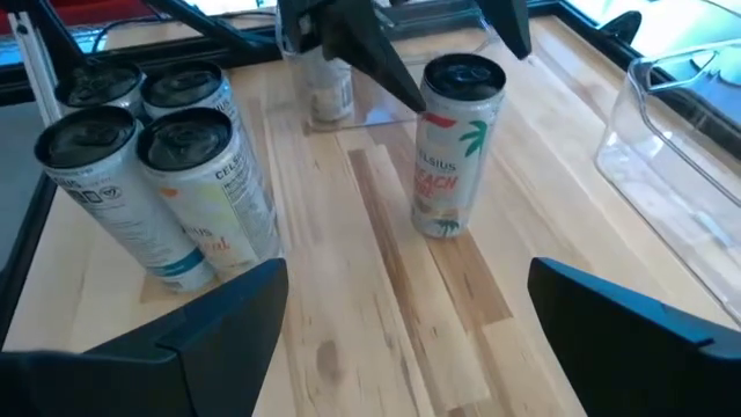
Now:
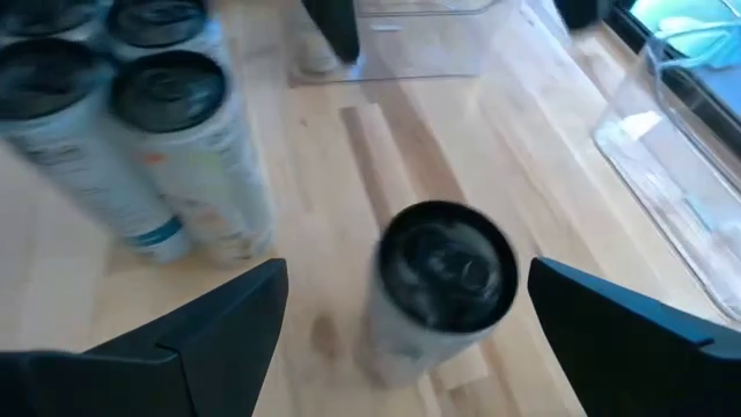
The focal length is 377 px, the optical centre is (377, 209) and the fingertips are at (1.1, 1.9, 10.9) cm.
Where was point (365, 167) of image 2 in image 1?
[372, 203]
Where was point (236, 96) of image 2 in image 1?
[237, 139]
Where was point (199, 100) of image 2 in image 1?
[208, 144]
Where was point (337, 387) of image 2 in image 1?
[339, 408]
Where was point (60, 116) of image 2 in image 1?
[102, 163]
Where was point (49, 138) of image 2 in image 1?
[92, 181]
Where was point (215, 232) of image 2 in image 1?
[227, 260]
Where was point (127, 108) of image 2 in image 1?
[152, 154]
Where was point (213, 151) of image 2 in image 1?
[216, 184]
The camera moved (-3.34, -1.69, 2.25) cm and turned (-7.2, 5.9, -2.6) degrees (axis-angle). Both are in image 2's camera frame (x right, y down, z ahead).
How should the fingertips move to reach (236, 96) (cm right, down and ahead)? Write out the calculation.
Match in image 1: (237, 139)
Lens distortion: small
Without the rotation = (237, 139) rotated by (7.2, -5.9, 2.6) degrees = (190, 76)
Shift in x = 190 - 236 = -46 px
Pixels from centre = 190 - 377 = -187 px
Depth = (focal length · move right - pixels from centre · move ahead) / shift = (377 · (-3.34) - (-187) · 2.25) / (-46) = (-1259.18 - (-420.75)) / (-46) = -838.43 / (-46) = 18.2 cm
Right of the camera = (x - centre x) · depth / focal length = (236 - 377) · 18.2 / 377 = -6.8 cm
Down from the camera = (y - centre y) · depth / focal length = (96 - 209) · 18.2 / 377 = -5.5 cm
From the fingertips = (right, down, depth) - fingertips = (-6.8, -5.5, 18.2) - (1.1, 1.9, 10.9) = (-7.9, -7.4, 7.3) cm
Between the fingers? no
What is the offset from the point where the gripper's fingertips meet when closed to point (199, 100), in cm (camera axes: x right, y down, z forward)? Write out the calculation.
Match in image 1: (208, 144)
Lens distortion: small
Without the rotation = (208, 144) rotated by (7.2, -5.9, 2.6) degrees = (157, 79)
Shift in x = 157 - 199 = -42 px
Pixels from centre = 157 - 377 = -220 px
Depth = (focal length · move right - pixels from centre · move ahead) / shift = (377 · (-3.34) - (-220) · 2.25) / (-42) = (-1259.18 - (-495)) / (-42) = -764.18 / (-42) = 18.2 cm
Right of the camera = (x - centre x) · depth / focal length = (199 - 377) · 18.2 / 377 = -8.6 cm
Down from the camera = (y - centre y) · depth / focal length = (100 - 209) · 18.2 / 377 = -5.3 cm
From the fingertips = (right, down, depth) - fingertips = (-8.6, -5.3, 18.2) - (1.1, 1.9, 10.9) = (-9.7, -7.2, 7.3) cm
Between the fingers? no
